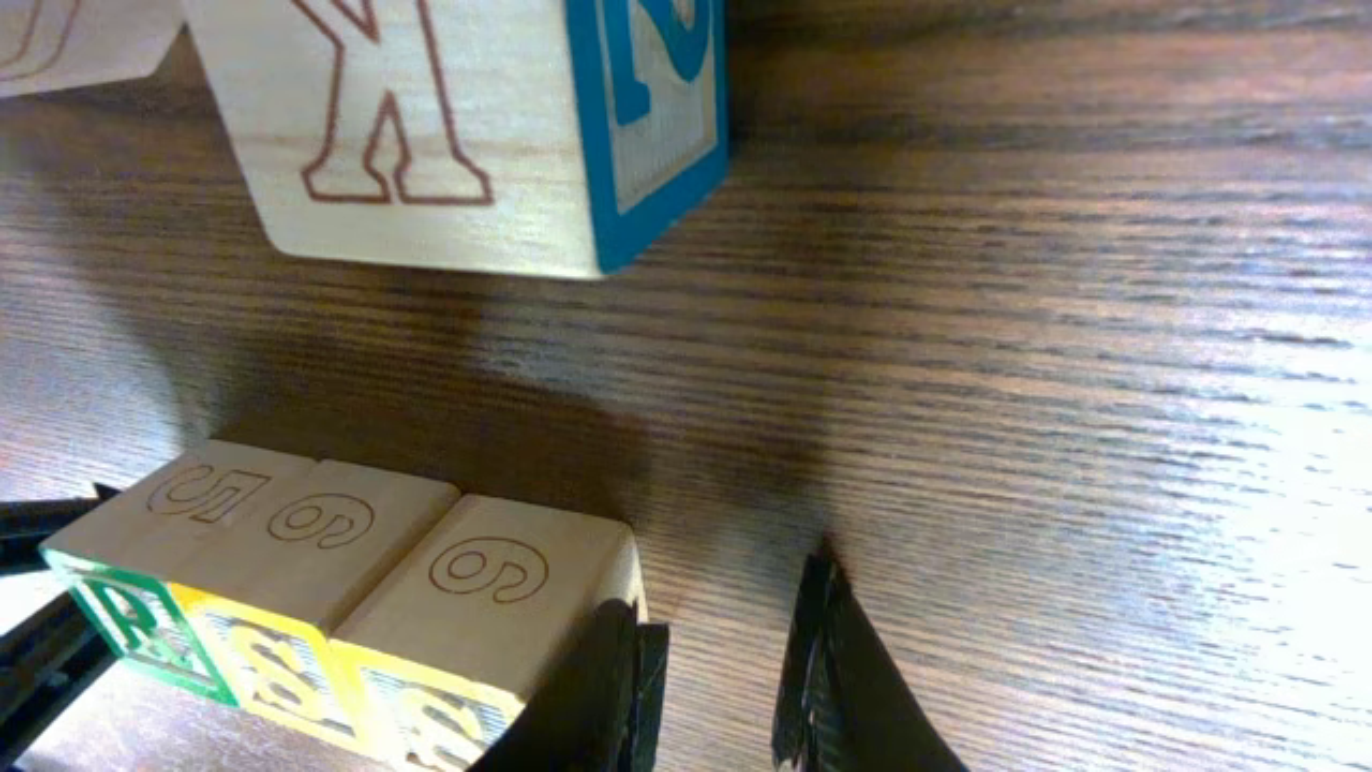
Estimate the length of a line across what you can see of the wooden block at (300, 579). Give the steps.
True size ~ 4.1 cm
Edges: (252, 710), (343, 463)
Apparent size = sqrt((343 - 252)**2 + (710 - 463)**2) = 263 px
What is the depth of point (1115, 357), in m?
0.068
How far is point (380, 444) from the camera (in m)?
0.117
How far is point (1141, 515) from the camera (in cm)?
7.5
